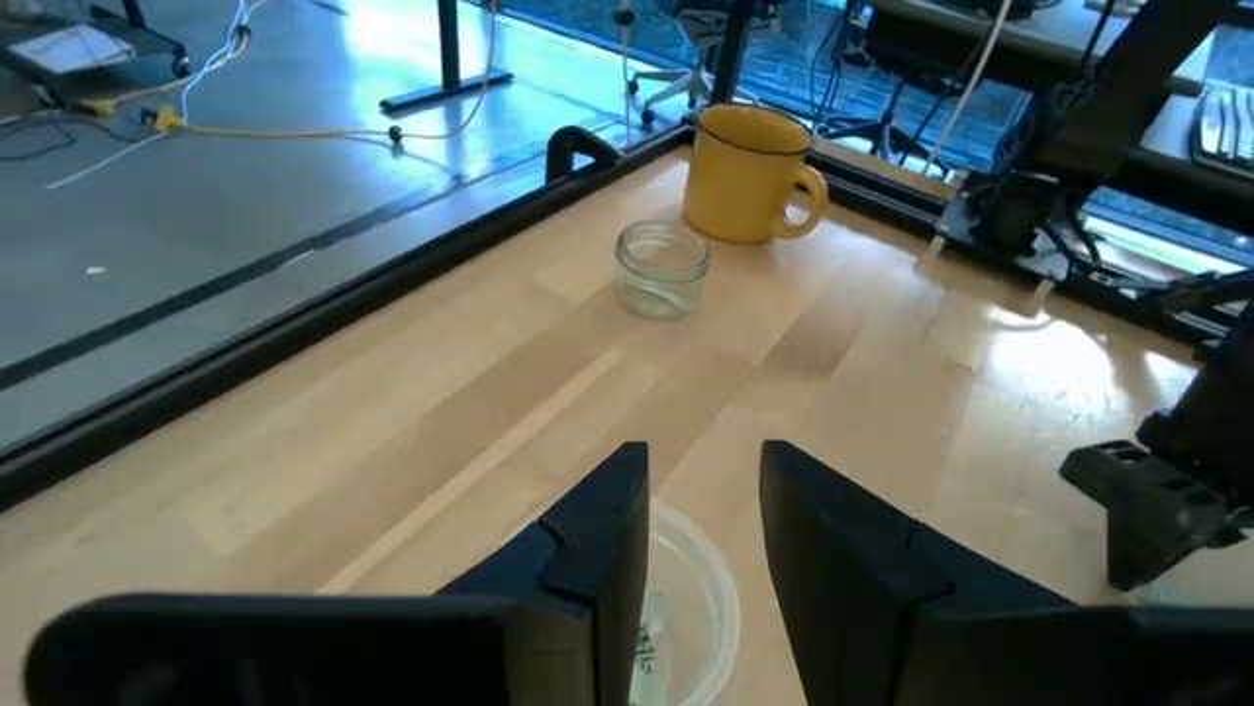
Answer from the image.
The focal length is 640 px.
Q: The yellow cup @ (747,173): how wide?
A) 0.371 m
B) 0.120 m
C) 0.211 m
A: B
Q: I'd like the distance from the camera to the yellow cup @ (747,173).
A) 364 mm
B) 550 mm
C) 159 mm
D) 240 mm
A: B
